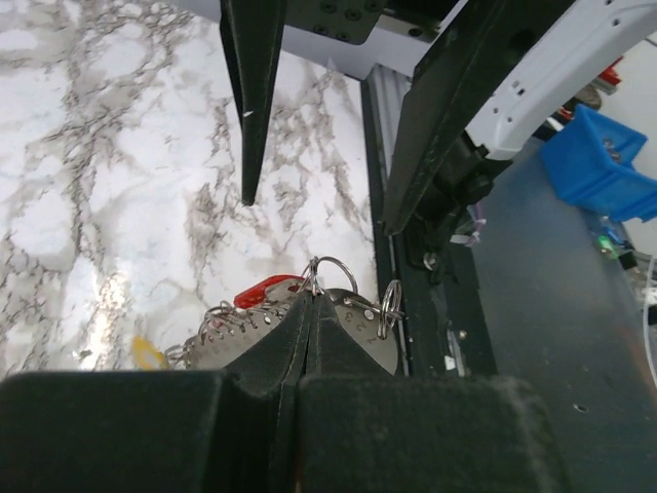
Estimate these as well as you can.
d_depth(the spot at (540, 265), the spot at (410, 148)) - 47.9 cm.
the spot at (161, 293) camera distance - 35.9 cm.
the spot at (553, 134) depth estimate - 84.1 cm.
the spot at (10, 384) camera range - 3.3 cm.
